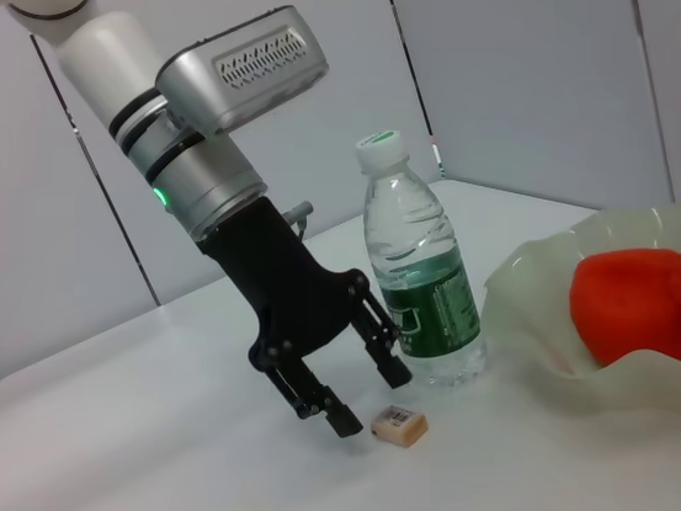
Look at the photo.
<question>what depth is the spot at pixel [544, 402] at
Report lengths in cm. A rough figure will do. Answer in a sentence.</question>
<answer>In this image, the depth of the spot at pixel [544, 402] is roughly 47 centimetres.</answer>
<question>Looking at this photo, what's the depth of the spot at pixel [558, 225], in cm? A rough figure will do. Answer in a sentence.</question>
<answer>The spot at pixel [558, 225] lies at roughly 72 centimetres from the camera.</answer>
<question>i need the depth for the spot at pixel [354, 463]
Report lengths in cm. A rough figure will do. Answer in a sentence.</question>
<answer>The estimated depth of the spot at pixel [354, 463] from the camera is 47 centimetres.</answer>
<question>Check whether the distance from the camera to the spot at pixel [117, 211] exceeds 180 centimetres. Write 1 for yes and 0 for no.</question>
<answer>0</answer>
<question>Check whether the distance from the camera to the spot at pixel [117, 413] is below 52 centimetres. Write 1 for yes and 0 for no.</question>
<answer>0</answer>
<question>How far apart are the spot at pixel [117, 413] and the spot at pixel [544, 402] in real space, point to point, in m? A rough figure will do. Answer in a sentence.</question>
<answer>A straight line from the spot at pixel [117, 413] to the spot at pixel [544, 402] would be 0.38 metres long.</answer>
